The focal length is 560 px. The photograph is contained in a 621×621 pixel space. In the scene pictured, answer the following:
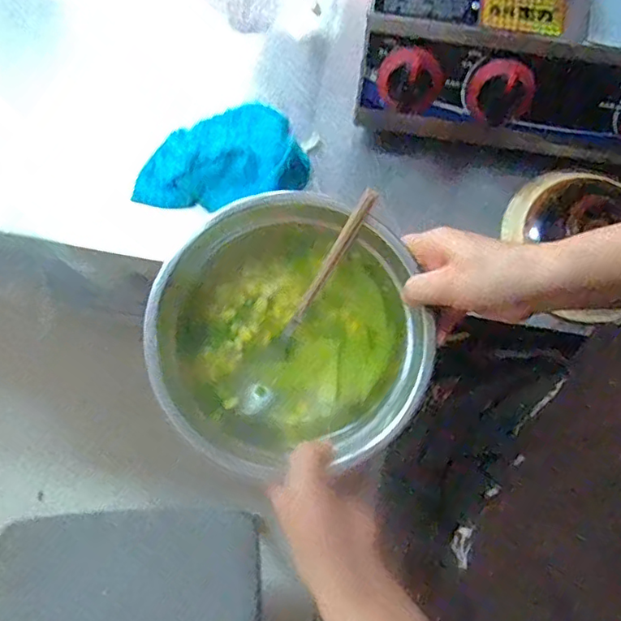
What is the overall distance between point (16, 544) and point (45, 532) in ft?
0.135

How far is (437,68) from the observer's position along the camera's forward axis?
1.621ft

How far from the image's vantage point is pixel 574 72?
1.587 feet

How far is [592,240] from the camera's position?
0.366 metres

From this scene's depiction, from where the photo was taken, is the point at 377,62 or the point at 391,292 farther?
the point at 377,62

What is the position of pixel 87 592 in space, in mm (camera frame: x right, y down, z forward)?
(-344, 435, 864)

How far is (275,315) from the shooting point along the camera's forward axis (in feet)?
1.521

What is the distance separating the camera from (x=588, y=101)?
0.498 metres

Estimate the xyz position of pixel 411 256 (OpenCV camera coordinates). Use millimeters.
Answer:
(76, -41, 425)

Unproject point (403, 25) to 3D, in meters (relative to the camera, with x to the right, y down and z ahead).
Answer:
(0.080, -0.244, 0.480)

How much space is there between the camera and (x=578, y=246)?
1.207 feet

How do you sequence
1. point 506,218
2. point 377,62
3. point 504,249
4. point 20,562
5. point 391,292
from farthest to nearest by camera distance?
point 20,562, point 506,218, point 377,62, point 391,292, point 504,249

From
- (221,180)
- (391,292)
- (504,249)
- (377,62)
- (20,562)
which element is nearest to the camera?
(504,249)

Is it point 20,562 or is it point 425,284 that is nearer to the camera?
point 425,284

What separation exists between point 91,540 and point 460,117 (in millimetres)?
813

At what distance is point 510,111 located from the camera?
0.519 m

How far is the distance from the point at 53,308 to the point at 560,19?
1.027 m

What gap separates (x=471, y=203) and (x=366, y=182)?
0.377ft

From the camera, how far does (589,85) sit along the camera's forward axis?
48.8 cm

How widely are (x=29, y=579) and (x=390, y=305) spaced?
75.3 centimetres

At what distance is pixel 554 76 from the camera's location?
489mm

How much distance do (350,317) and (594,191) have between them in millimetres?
272

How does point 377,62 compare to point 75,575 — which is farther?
point 75,575
